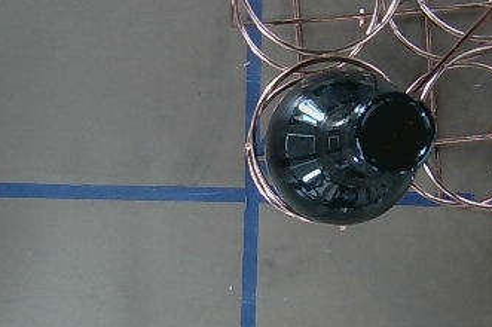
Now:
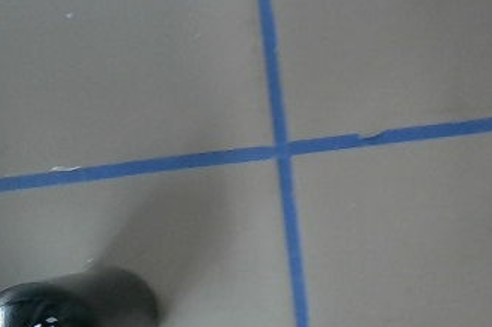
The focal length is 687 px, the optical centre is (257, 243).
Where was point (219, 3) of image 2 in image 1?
out of view
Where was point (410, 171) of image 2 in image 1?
[19, 227]
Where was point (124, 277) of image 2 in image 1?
out of view
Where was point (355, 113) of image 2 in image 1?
out of view
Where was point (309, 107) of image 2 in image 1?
out of view
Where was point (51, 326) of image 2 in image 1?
out of view
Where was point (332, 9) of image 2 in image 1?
out of view
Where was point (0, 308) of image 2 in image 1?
out of view
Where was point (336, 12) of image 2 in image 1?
out of view
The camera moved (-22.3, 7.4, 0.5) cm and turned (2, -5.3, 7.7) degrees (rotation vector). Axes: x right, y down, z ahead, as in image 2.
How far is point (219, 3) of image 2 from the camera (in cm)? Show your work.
Match in image 1: out of view, so can't triangulate
Depth by eye ≈ 47.9 cm
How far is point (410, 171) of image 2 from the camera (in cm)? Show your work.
Match in image 1: (19, 227)
Lens distortion: small
Corrected for the turn = (19, 227) rotated by (-2, 5.3, -7.7) degrees = (89, 278)
Disparity in x = 89 − 410 = -321 px
Pixels from centre = 89 − 257 = -168 px
Depth = (focal length × move right − pixels from centre × move ahead) / disparity = (687 × (-22.3) − (-168) × 0.5) / (-321) = (-15320.1 − (-84)) / (-321) = -15236.1 / (-321) = 47.5 cm
